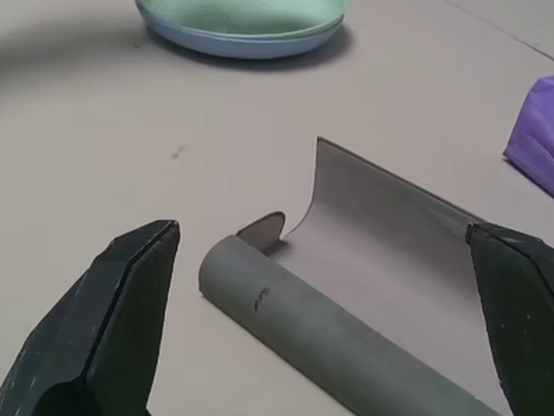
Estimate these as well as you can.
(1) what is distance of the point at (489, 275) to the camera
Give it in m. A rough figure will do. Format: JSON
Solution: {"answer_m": 0.11}
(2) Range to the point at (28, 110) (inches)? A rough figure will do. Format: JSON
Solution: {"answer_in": 14}
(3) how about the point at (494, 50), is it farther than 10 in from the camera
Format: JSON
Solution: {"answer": true}
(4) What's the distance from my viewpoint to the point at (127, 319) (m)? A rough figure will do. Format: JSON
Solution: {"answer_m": 0.09}
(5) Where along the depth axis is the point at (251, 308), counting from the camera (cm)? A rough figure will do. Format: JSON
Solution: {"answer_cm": 24}
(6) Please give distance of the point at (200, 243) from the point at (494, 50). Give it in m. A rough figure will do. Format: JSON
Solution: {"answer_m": 0.42}
